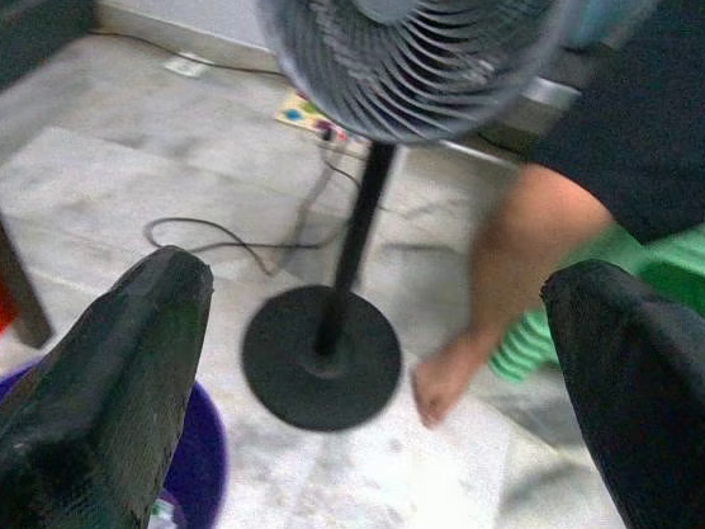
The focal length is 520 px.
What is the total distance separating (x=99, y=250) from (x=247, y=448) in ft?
1.62

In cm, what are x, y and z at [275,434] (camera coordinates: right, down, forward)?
(-12.6, 27.7, 83.8)

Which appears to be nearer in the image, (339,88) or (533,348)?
(339,88)

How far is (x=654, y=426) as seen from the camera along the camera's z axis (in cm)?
7.0

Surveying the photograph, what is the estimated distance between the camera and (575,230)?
553 mm

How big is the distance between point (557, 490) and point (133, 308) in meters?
0.96

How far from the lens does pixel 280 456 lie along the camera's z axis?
81.8 centimetres

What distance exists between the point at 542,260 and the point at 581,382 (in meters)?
0.54

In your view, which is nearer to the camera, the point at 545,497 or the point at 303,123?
the point at 545,497

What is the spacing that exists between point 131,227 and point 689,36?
963 mm

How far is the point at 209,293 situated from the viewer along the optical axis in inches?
4.09

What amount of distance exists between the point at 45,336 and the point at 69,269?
0.506ft

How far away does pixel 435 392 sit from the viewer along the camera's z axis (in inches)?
35.21

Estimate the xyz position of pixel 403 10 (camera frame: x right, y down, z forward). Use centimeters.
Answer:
(3.7, -18.6, 37.3)

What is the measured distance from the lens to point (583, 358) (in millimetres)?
88

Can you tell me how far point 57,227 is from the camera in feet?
3.29

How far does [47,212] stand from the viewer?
40.24 inches

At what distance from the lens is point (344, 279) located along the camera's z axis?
30.24 inches

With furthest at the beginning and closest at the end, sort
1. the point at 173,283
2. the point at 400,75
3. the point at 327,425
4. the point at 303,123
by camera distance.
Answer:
the point at 303,123, the point at 327,425, the point at 400,75, the point at 173,283

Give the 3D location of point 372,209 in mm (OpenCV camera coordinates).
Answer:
(25, -71, 668)

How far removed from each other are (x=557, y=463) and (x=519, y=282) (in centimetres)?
42.7

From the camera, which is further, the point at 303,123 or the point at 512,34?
the point at 303,123

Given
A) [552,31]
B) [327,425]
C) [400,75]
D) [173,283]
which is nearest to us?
[173,283]
